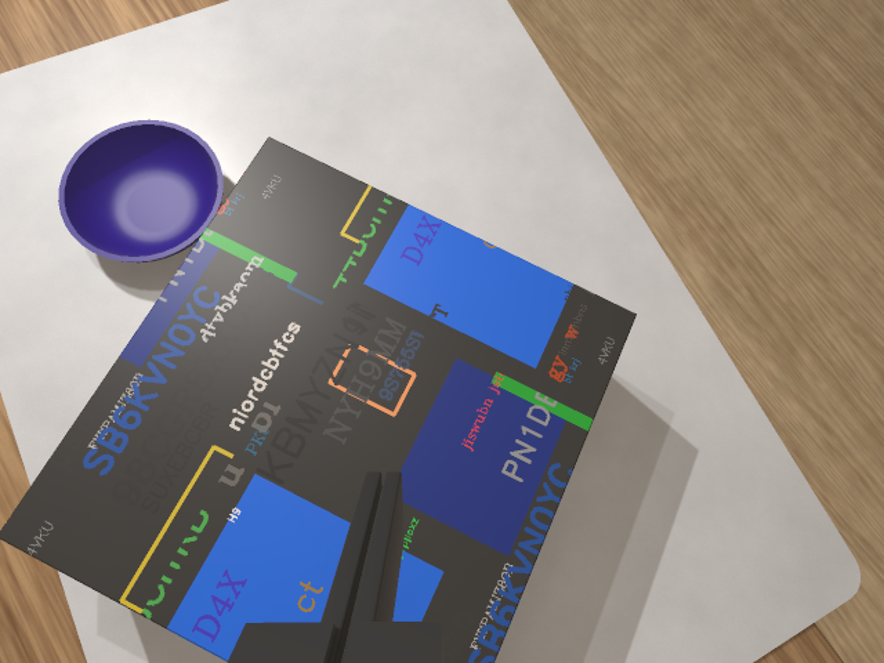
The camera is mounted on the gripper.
distance camera to the box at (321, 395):
24.2 cm
finger-to-bowl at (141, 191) gap:
29.0 cm
closest to claw, the surface at (29, 102) or the surface at (438, 287):
the surface at (438, 287)
the surface at (312, 14) vertical alignment error from the gripper axis, hand camera:
18.9 cm up
estimated depth of the surface at (312, 14):
39.0 cm
lateral gap from the jaws to the box:
4.0 cm left
the surface at (312, 14) lateral displacement from the jaws:
8.0 cm left
